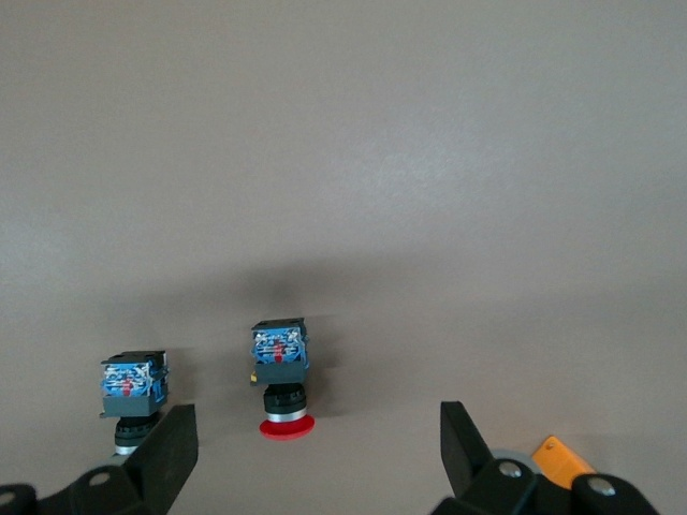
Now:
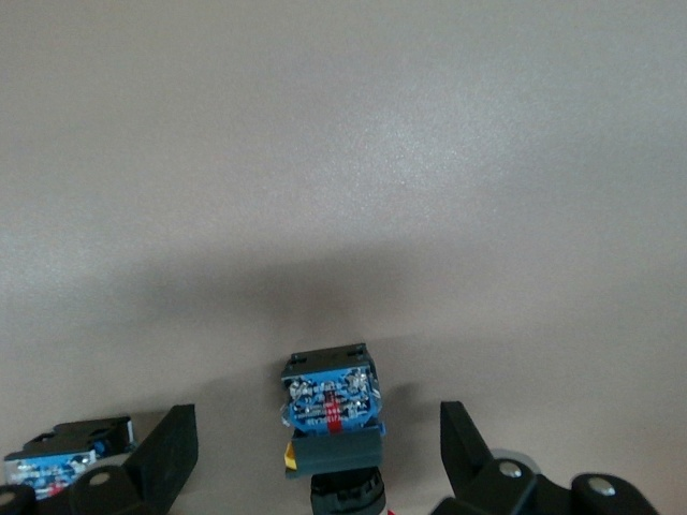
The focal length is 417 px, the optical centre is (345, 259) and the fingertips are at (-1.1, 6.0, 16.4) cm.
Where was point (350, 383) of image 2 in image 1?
[288, 336]
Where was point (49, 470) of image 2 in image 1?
[124, 371]
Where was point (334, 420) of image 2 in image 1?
[278, 355]
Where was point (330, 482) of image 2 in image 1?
[274, 389]
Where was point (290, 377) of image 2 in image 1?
[256, 330]
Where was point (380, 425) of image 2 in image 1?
[305, 362]
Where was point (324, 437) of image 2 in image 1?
[272, 364]
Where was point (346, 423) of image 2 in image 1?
[284, 357]
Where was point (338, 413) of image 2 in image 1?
[280, 352]
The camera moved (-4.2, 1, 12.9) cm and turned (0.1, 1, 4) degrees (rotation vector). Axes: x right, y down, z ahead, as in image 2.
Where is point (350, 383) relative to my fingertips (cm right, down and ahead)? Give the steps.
In image 1: (288, 336)
Lens distortion: small
Corrected for the turn = (288, 336) rotated by (-0.1, -1, -4) degrees = (286, 341)
Disparity in x = 286 - 350 = -64 px
Pixels from centre = 286 - 345 = -59 px
Depth = (focal length · move right - pixels from centre · move ahead) / disparity = (417 · (-4.2) - (-59) · 12.9) / (-64) = (-1751.4 - (-761.1)) / (-64) = -990.3 / (-64) = 15.5 cm
Right of the camera = (x - centre x) · depth / focal length = (350 - 345) · 15.5 / 417 = 0.2 cm
Down from the camera = (y - centre y) · depth / focal length = (383 - 259) · 15.5 / 417 = 4.6 cm
Offset = (right, down, depth) - fingertips = (0.2, 4.6, 15.5) - (-1.1, 6.0, 16.4) = (1.3, -1.4, -0.9) cm
Is that point where the fingertips would close? maybe
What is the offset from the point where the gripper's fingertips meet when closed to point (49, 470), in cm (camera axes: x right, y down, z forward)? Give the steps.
In image 1: (124, 371)
Lens distortion: small
Corrected for the turn = (124, 371) rotated by (-0.1, -1, -4) degrees = (123, 388)
Disparity in y = 388 - 470 = -82 px
Pixels from centre = 388 - 259 = 129 px
Depth = (focal length · move down - pixels from centre · move ahead) / disparity = (417 · 1 - 129 · 12.9) / (-82) = (417 - 1664.1) / (-82) = -1247.1 / (-82) = 15.2 cm
Right of the camera ≈ -10.9 cm
Down from the camera ≈ 7.9 cm
Offset = (right, down, depth) - fingertips = (-10.9, 7.9, 15.2) - (-1.1, 6.0, 16.4) = (-9.8, 1.9, -1.2) cm
Is that point where the fingertips would close? no
